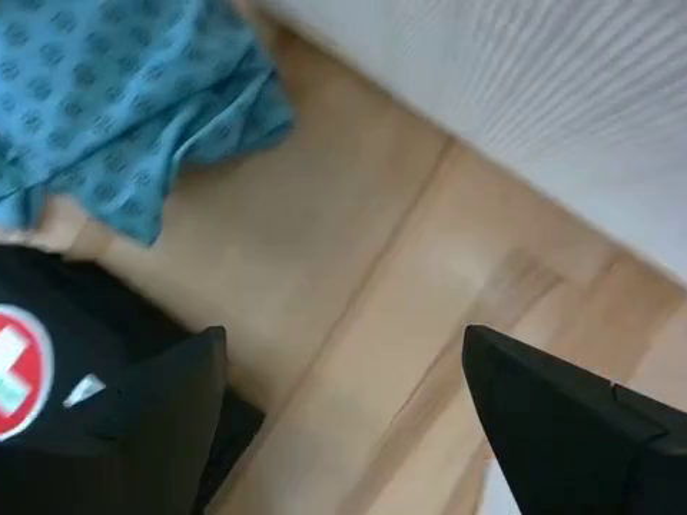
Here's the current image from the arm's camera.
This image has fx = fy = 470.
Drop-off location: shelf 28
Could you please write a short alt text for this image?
Patterned cloth and black pouch on wooden floor

How far is the spot at (425, 404) from me, looking through this camera?
26.0 centimetres

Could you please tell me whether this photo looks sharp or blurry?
The photo looks rather soft and blurry.

Of the spot at (226, 417) and the spot at (186, 439), which lies nearer to the camera?
The spot at (186, 439)

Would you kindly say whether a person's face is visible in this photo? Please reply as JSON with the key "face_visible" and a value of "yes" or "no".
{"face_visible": "no"}

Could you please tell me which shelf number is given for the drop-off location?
The drop-off location is shelf 28.

